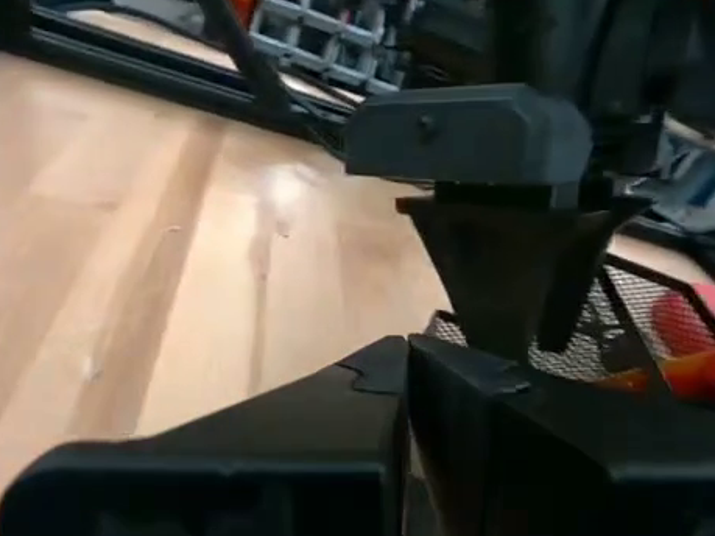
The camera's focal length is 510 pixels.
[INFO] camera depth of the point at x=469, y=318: 0.171 meters
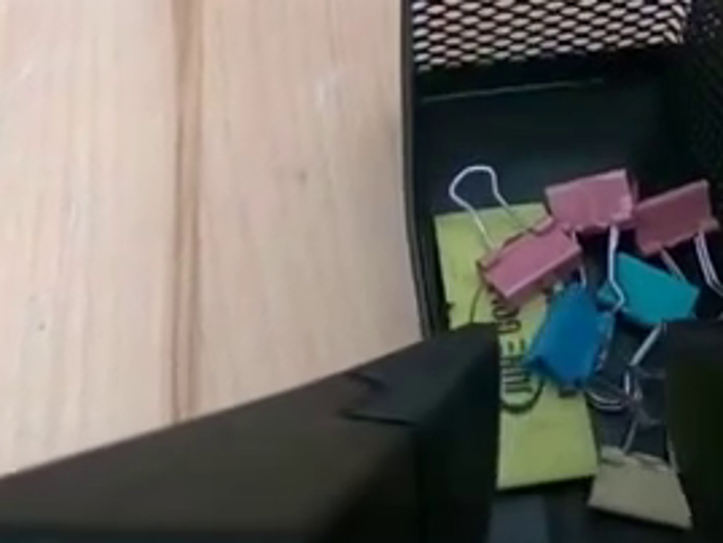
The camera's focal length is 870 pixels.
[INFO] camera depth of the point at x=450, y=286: 0.154 meters
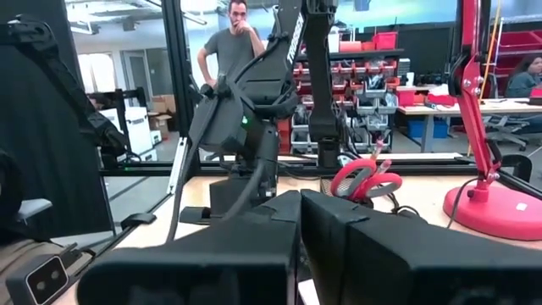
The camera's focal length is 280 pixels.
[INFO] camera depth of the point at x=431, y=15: 3.433 meters
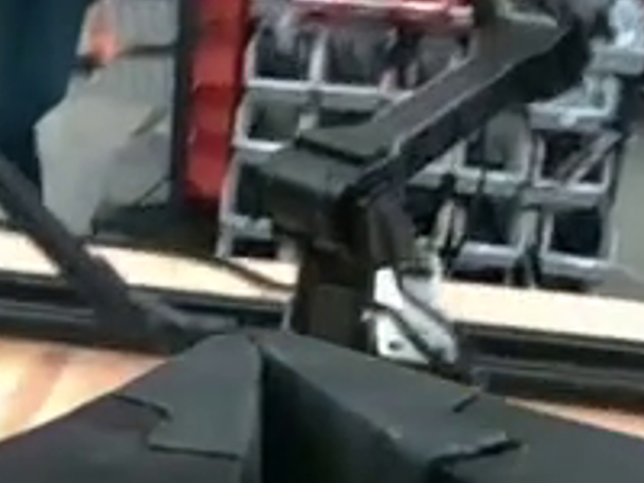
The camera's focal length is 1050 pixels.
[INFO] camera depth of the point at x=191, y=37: 2.506 meters
